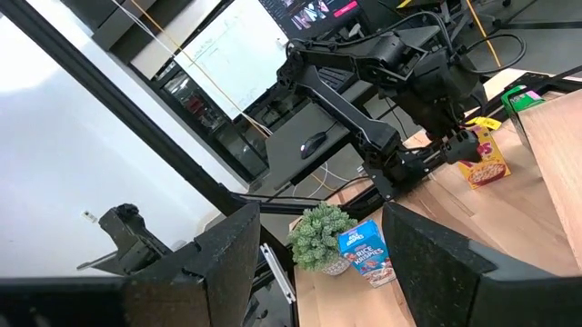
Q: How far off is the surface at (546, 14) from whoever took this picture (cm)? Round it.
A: approximately 252 centimeters
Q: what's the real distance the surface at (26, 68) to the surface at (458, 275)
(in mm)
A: approximately 3919 millimeters
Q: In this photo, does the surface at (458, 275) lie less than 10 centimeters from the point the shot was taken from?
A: yes
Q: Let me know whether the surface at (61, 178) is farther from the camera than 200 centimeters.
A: yes
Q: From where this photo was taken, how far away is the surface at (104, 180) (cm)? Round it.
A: approximately 309 centimeters
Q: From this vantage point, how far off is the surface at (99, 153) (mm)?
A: approximately 3069 millimeters
